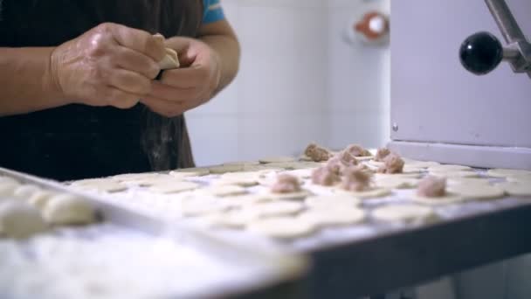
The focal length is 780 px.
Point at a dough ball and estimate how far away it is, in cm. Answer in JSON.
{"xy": [69, 211], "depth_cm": 71.3}
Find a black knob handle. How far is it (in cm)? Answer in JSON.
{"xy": [481, 52], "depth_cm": 87.5}
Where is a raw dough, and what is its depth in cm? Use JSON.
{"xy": [281, 227], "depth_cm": 68.2}
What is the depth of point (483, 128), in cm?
105.2
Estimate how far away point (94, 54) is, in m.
1.003
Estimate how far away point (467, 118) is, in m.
1.078
